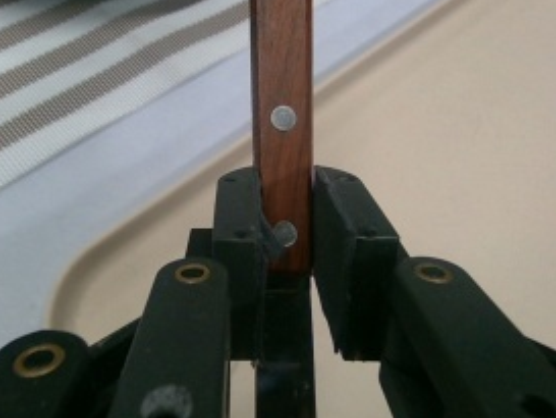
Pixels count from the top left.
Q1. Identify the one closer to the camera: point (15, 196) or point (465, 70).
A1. point (15, 196)

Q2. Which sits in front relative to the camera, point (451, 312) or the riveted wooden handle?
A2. point (451, 312)

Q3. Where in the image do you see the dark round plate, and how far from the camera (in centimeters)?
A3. no dark round plate in this image

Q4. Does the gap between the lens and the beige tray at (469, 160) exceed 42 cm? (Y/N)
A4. N

